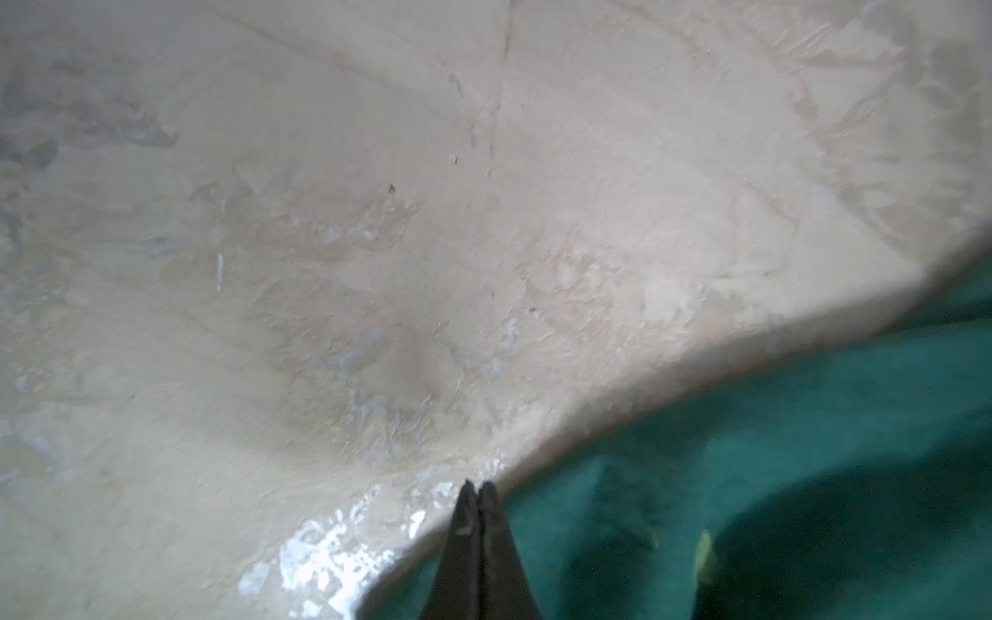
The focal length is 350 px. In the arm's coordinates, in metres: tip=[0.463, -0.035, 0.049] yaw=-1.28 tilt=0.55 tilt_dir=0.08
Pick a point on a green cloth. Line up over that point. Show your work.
Green cloth: at (828, 461)
Spot straight below the gripper: (462, 457)
Error right in the picture ≈ 0.138 m
Error up in the picture ≈ -0.004 m
Picture right, in the arm's axes = (cos(yaw), sin(yaw)) = (cos(-1.28), sin(-1.28)) = (0.287, -0.958)
Picture up, in the arm's axes = (-sin(yaw), cos(yaw)) = (0.958, 0.287)
Move = error right × picture right + error up × picture up = 0.138 × (0.287, -0.958) + (-0.004) × (0.958, 0.287) = (0.036, -0.133) m
Goal = tip + move = (0.463, -0.035) + (0.036, -0.133) = (0.499, -0.168) m
Distance to move = √(0.036² + (-0.133)²) = 0.138 m
Lined up before moving (within 0.02 m)? 0.138 ≥ 0.02, so no
